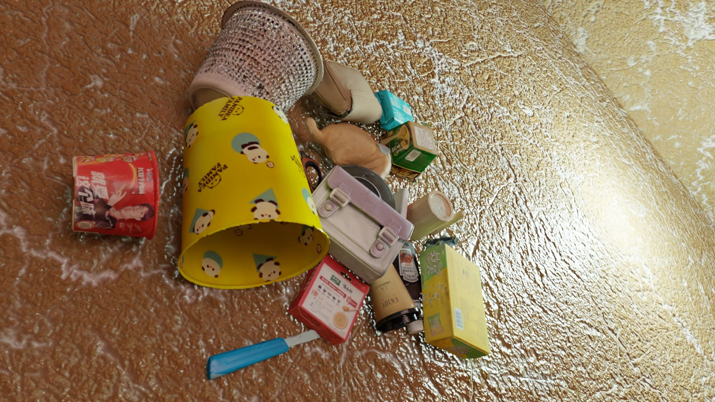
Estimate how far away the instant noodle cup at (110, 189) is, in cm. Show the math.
Edges: (115, 154), (115, 234)
True size across the view ≈ 11.9 cm
Size in the image = 234 - 154 = 80 px
Focal length ≈ 510 px
Depth = focal length × true size / size in the image = 510 × 11.9 / 80 = 75.9 cm
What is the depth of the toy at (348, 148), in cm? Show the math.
Edges: (310, 134), (390, 158)
True size across the view ≈ 18.6 cm
Size in the image = √((390 - 310)² + (158 - 134)²) = 84 px
Depth = focal length × true size / size in the image = 510 × 18.6 / 84 = 112.9 cm
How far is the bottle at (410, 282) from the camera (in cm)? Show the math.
Edges: (405, 242), (422, 332)
True size across the view ≈ 19.3 cm
Size in the image = √((422 - 405)² + (332 - 242)²) = 92 px
Depth = focal length × true size / size in the image = 510 × 19.3 / 92 = 107.0 cm
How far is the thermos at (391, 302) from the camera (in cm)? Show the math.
Edges: (383, 275), (412, 327)
True size across the view ≈ 11.9 cm
Size in the image = √((412 - 383)² + (327 - 275)²) = 60 px
Depth = focal length × true size / size in the image = 510 × 11.9 / 60 = 101.2 cm
